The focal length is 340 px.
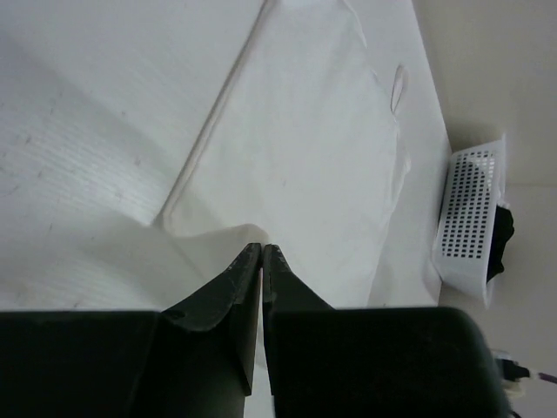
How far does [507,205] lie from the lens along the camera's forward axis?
75.4cm

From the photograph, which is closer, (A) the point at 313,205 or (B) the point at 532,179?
(A) the point at 313,205

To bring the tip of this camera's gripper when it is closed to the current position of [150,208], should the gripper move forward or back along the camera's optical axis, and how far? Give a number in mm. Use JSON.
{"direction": "forward", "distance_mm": 42}

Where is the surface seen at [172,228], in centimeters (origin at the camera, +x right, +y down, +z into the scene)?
(-6.0, 0.9, 20.5)

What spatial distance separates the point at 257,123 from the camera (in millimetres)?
256

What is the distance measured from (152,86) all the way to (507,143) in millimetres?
833

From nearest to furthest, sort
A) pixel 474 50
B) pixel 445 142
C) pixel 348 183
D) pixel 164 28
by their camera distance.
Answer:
1. pixel 164 28
2. pixel 348 183
3. pixel 474 50
4. pixel 445 142

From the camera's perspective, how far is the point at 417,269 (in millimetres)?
641

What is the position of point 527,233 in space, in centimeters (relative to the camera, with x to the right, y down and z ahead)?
(63.2, 4.9, 82.9)

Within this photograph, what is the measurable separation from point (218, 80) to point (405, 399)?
0.23 meters

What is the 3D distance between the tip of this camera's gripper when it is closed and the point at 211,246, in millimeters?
88

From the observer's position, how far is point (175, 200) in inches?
8.04

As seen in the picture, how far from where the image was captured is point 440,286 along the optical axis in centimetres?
83.5

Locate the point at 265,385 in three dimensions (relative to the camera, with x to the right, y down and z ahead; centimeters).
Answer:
(-0.5, 14.7, 28.9)

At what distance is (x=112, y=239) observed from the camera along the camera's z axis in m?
0.18

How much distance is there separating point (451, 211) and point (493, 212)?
8.3 cm

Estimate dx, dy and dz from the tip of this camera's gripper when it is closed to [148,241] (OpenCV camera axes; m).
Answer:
(-0.066, -0.001, 0.043)

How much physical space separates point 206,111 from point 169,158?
4.2 centimetres

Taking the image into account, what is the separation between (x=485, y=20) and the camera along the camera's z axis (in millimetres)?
528

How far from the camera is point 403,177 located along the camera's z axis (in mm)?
531

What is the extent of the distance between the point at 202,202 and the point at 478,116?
0.72 metres

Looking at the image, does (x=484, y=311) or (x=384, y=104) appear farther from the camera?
(x=484, y=311)

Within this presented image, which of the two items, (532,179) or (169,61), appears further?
(532,179)

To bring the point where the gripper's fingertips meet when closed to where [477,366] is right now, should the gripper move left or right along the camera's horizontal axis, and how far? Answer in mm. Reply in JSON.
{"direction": "right", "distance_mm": 23}

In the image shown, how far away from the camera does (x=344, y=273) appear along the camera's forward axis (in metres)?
0.39

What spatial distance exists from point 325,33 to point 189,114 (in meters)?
0.19

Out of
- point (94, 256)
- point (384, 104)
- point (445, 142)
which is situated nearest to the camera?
point (94, 256)
